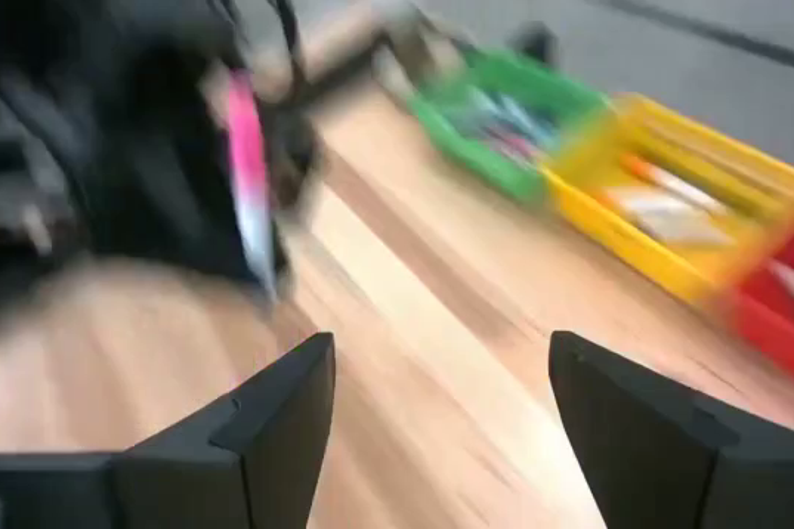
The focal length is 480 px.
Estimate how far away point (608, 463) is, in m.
0.081
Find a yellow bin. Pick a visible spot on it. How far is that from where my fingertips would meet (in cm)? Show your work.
Where the fingertips would meet: pixel (442, 347), depth ~ 10.9 cm
Yellow bin: pixel (771, 195), depth ~ 34.7 cm
Forward = object depth - fingertip depth = 34.7 - 10.9 = 23.8 cm
Right of the fingertips ~ 26.4 cm
Down from the fingertips ~ -7.0 cm
Distance = sqrt(forward**2 + right**2 + down**2) = sqrt(23.8**2 + 26.4**2 + (-7.0)**2) = 36.2 cm
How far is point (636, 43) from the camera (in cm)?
179.8
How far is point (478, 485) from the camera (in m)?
0.319
